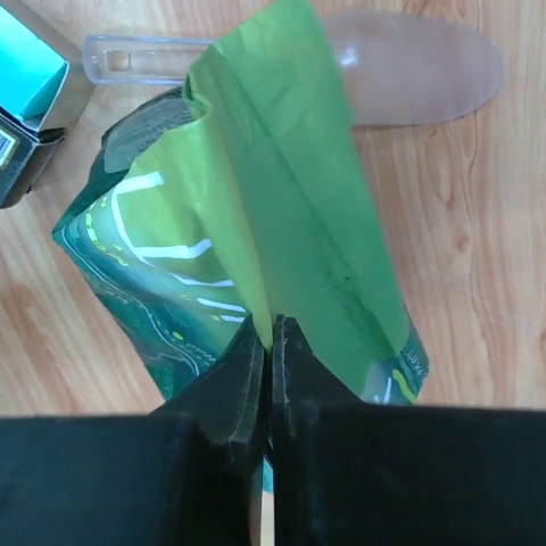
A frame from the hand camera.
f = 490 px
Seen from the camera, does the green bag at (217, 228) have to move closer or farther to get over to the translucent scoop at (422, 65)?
farther

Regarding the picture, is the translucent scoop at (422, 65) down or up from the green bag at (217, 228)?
up

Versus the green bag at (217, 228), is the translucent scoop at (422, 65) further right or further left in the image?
right

